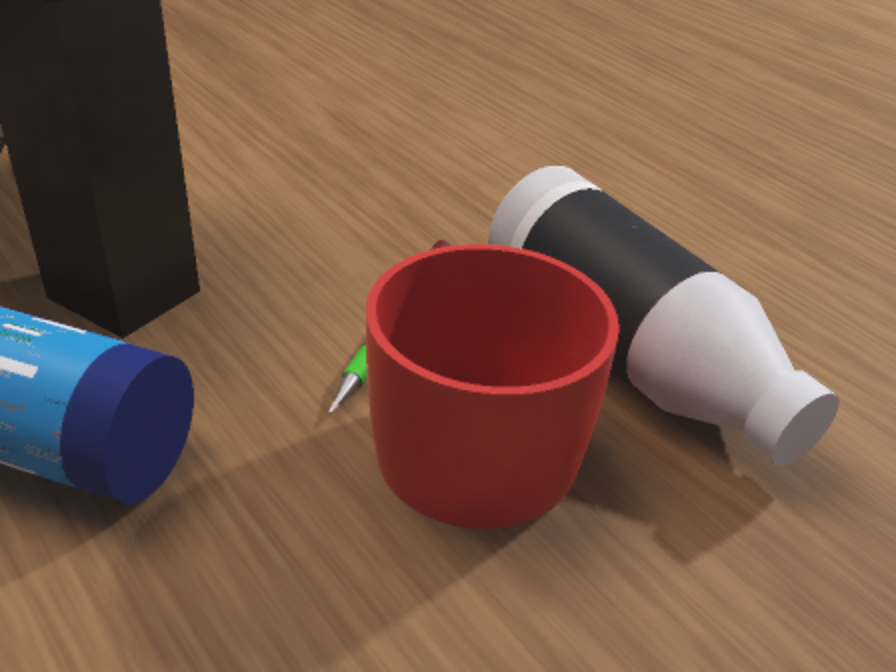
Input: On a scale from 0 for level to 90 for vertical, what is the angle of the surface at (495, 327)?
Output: 87°.
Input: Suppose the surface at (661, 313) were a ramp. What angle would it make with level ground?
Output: 46°.
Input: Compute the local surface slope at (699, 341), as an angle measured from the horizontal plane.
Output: 49°.
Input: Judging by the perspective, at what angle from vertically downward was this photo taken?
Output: 53°.
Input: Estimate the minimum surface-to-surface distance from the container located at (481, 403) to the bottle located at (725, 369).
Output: 21 millimetres.
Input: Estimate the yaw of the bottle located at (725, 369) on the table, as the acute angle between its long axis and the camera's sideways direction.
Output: 58°.
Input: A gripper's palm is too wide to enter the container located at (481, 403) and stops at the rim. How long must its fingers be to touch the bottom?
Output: 58 millimetres.
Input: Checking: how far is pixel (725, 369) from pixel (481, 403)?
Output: 98 millimetres.
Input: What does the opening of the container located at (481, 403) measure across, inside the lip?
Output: 72 millimetres.
